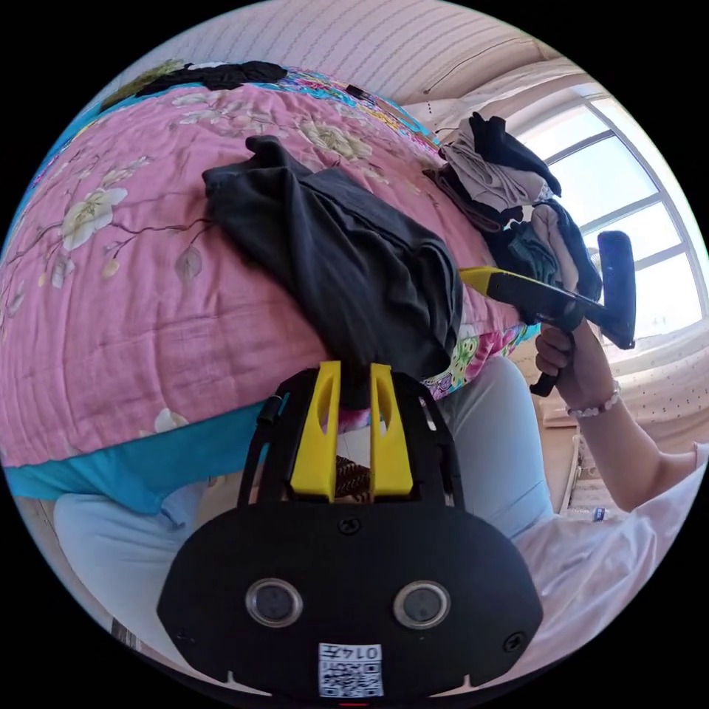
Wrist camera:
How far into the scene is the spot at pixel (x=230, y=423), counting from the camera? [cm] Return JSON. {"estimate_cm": 12.4}
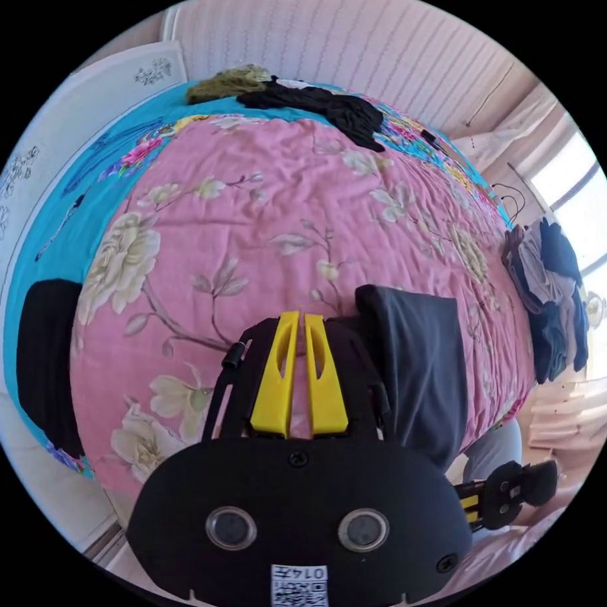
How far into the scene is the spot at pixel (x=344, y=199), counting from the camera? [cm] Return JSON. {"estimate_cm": 29.1}
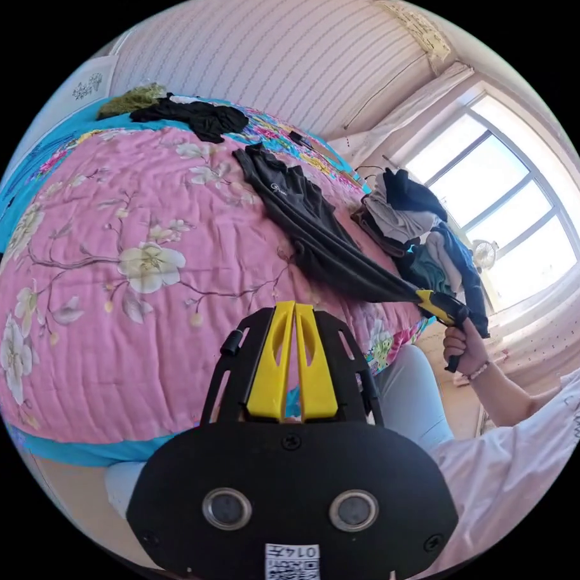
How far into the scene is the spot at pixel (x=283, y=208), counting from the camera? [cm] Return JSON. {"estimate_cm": 40.4}
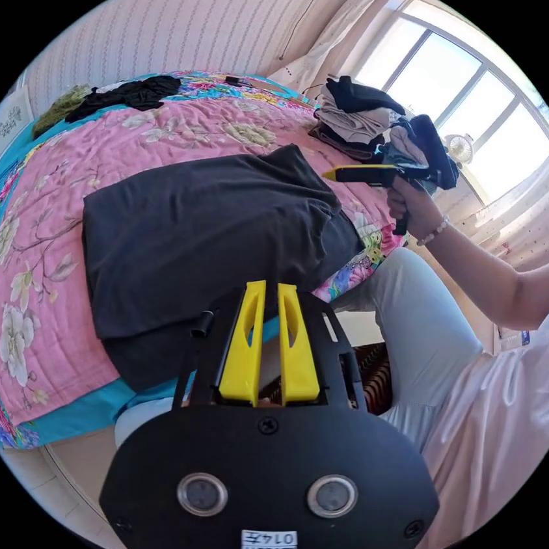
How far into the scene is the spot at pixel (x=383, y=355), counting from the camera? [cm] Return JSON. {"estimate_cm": 36.7}
